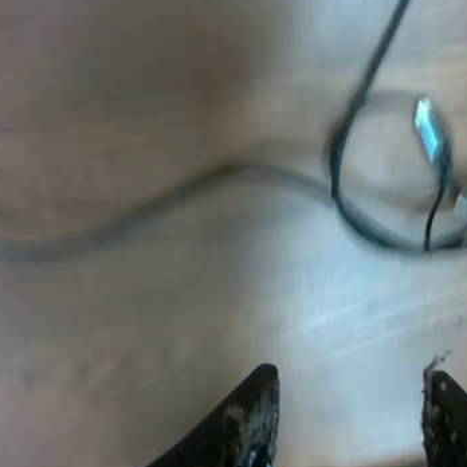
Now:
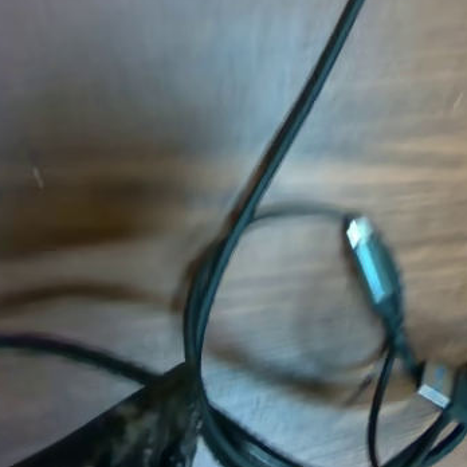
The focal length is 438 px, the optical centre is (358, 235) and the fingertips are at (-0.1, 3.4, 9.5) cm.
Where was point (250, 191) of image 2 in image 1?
[360, 86]
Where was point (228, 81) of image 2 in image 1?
[346, 21]
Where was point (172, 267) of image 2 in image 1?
[321, 128]
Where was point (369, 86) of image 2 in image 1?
[432, 12]
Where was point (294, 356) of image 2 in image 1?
[388, 181]
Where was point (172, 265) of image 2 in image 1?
[320, 127]
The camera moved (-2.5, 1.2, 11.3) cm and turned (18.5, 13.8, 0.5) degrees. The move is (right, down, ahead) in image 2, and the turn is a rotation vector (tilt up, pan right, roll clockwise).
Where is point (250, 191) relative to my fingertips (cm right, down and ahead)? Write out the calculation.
Same point in image 1: (360, 86)
Lens distortion: small
With the camera's turn undone = (360, 86) rotated by (-18.5, -13.8, -0.5) degrees = (254, 232)
Parallax in y = 232 − 191 = 41 px
Pixels from centre = 232 − 235 = -3 px
Depth = (focal length × move down − pixels from centre × move ahead) / parallax = (438 × 1.2 − (-3) × 11.3) / 41 = (525.6 − (-33.9)) / 41 = 559.5 / 41 = 13.6 cm
Right of the camera = (x − centre x) × depth / focal length = (250 − 358) × 13.6 / 438 = -3.4 cm
Down from the camera = (y − centre y) × depth / focal length = (191 − 235) × 13.6 / 438 = -1.4 cm
From the fingertips = (right, down, depth) − fingertips = (-3.4, -1.4, 13.6) − (-0.1, 3.4, 9.5) = (-3.3, -4.8, 4.1) cm
If I closed now, would that point be between the fingertips? no
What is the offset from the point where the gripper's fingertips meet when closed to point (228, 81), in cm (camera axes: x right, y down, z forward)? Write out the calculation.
Same point in image 1: (346, 21)
Lens distortion: small
With the camera's turn undone = (346, 21) rotated by (-18.5, -13.8, -0.5) degrees = (242, 174)
Parallax in y = 174 − 81 = 93 px
Pixels from centre = 174 − 235 = -61 px
Depth = (focal length × move down − pixels from centre × move ahead) / parallax = (438 × 1.2 − (-61) × 11.3) / 93 = (525.6 − (-689.3)) / 93 = 1214.9 / 93 = 13.1 cm
Right of the camera = (x − centre x) × depth / focal length = (228 − 358) × 13.1 / 438 = -3.9 cm
Down from the camera = (y − centre y) × depth / focal length = (81 − 235) × 13.1 / 438 = -4.6 cm
From the fingertips = (right, down, depth) − fingertips = (-3.9, -4.6, 13.1) − (-0.1, 3.4, 9.5) = (-3.8, -8.0, 3.6) cm
If I closed now, would that point be between the fingertips? no
